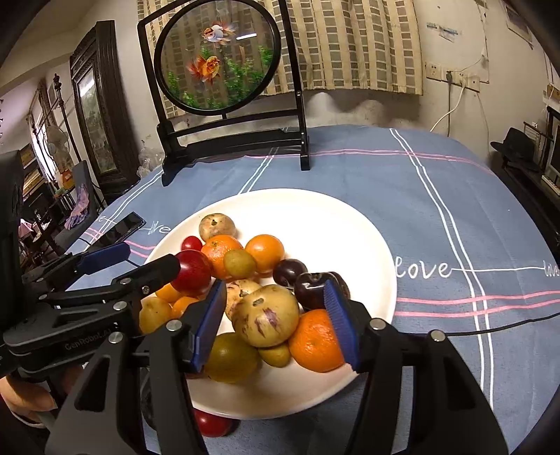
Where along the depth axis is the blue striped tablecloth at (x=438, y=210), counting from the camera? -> 23.0 centimetres
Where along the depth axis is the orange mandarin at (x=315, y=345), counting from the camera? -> 11.9 centimetres
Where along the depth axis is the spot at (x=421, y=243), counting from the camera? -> 20.2 centimetres
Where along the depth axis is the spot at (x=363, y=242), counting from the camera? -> 19.9 centimetres
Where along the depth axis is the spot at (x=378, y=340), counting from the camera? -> 6.5 centimetres
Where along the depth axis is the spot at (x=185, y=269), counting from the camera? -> 16.0 centimetres
